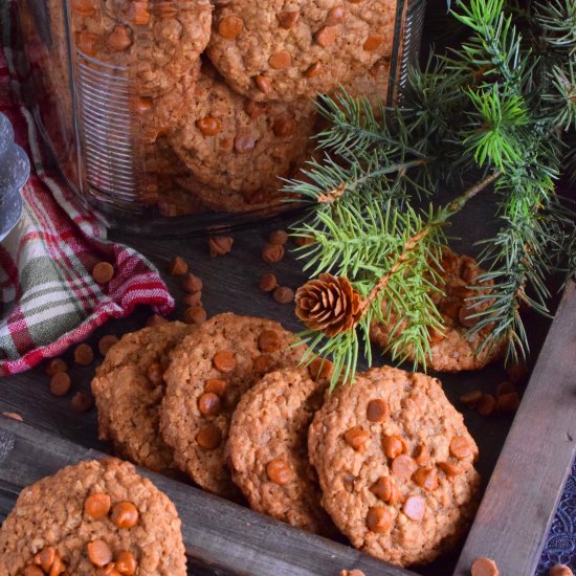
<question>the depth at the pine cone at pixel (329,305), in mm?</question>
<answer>601</answer>
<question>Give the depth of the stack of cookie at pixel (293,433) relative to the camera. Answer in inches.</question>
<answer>24.4</answer>
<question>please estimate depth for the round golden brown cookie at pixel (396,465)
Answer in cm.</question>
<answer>61.0</answer>
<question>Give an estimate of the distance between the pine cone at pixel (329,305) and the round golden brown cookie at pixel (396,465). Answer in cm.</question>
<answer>6.9</answer>
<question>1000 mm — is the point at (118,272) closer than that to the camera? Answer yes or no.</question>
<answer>yes</answer>
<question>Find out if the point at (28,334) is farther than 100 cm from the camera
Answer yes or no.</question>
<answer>no</answer>
